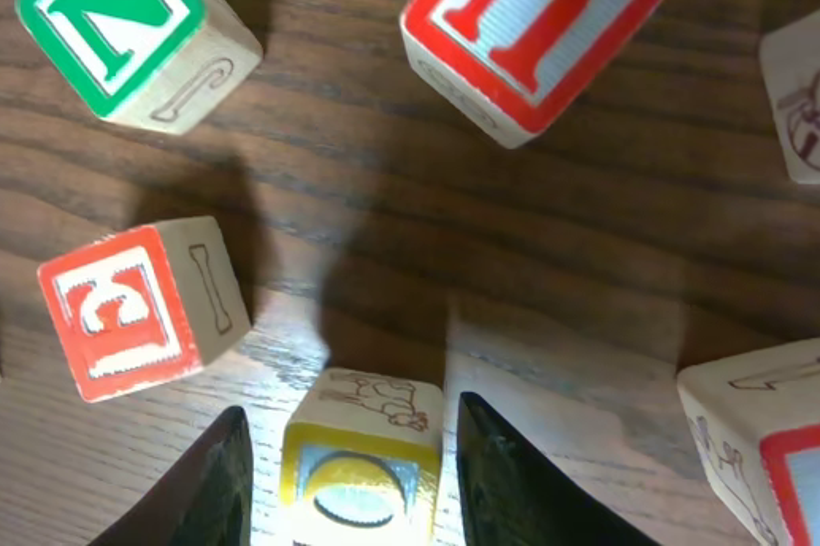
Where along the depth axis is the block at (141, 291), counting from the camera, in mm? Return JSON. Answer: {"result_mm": 99}
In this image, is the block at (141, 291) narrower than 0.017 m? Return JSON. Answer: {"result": false}
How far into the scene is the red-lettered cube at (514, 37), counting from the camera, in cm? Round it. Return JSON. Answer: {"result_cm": 8}
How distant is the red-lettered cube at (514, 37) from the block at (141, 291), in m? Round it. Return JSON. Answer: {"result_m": 0.08}
